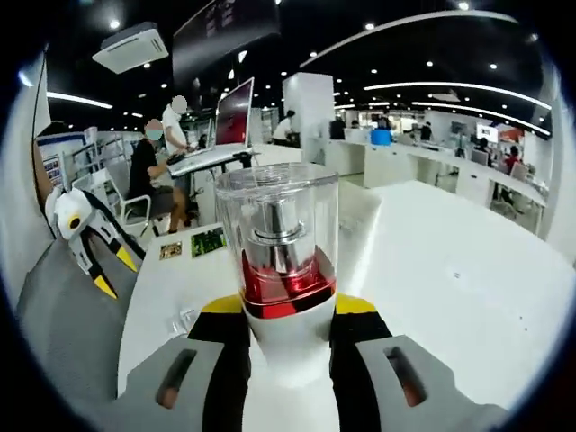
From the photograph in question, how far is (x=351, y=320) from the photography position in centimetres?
7.6

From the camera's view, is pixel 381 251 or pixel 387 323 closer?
pixel 387 323

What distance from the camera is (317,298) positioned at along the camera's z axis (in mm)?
71

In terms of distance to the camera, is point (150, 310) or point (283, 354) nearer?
point (283, 354)

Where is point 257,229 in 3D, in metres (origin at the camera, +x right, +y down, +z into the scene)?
(-0.011, 0.006, 0.063)

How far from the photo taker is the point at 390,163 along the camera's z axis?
238.0 cm

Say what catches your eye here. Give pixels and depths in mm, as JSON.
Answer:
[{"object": "pump bottle", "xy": [279, 260], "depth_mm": 65}]

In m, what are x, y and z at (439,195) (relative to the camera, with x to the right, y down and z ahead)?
(0.651, -0.073, 0.636)

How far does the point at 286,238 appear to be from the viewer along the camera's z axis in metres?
0.064

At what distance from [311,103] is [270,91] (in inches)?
59.74

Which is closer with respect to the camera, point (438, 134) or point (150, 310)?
point (150, 310)

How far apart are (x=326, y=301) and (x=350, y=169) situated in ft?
12.607

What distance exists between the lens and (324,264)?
2.86 inches

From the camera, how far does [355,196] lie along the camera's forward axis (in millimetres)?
161

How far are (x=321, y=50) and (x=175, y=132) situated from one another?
3.177 metres

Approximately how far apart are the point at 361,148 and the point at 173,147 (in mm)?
3268

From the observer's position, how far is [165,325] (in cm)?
21.2

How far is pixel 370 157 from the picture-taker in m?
2.652
